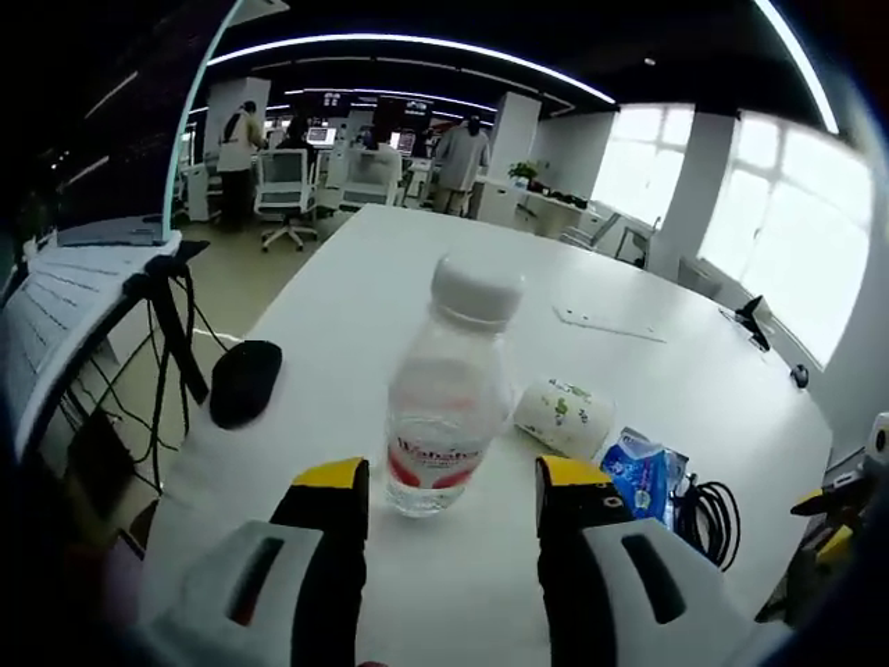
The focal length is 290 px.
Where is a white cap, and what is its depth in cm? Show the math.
Location: (474, 288)
Edge pixels: (435, 270), (518, 301)
Span in the image = sqrt((518 - 435)^2 + (301 - 270)^2) = 89 px
True span ≈ 2.9 cm
Distance from the camera = focal length * true span / span in the image = 290 * 2.9 / 89 = 9.4 cm
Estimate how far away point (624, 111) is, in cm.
308.7
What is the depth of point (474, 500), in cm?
20.0
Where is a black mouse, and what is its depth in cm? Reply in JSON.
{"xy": [245, 371], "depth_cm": 21.5}
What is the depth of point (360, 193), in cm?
218.1
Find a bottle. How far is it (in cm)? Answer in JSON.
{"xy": [449, 389], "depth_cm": 10.7}
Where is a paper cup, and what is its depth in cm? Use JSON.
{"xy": [572, 420], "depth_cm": 22.1}
